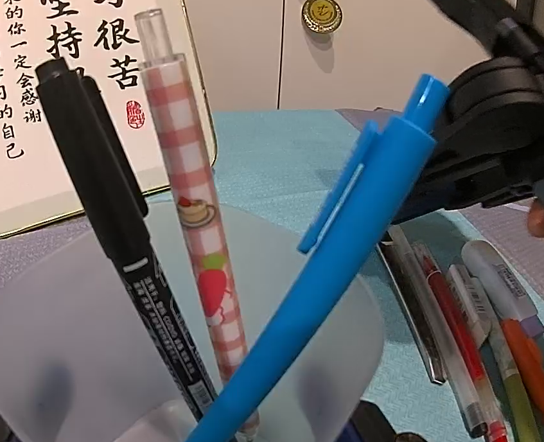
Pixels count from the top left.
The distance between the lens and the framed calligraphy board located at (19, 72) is 8 inches.
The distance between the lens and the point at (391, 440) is 3 inches.
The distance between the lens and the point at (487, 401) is 6 inches.
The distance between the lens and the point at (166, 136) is 3 inches.
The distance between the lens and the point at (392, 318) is 8 inches.
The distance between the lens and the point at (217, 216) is 4 inches.
